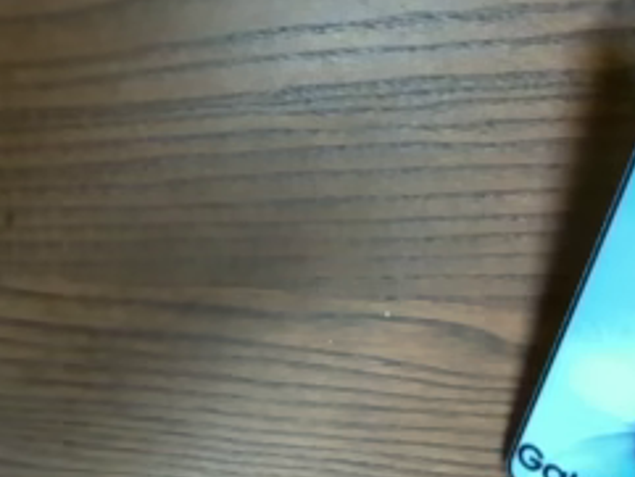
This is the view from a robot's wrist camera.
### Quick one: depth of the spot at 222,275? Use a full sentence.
The z-distance from the camera to the spot at 222,275 is 10.0 inches.

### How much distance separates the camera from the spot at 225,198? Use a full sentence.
The depth of the spot at 225,198 is 9.8 inches.

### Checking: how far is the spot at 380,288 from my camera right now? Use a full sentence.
Looking through the camera, the spot at 380,288 is about 10.3 inches away.

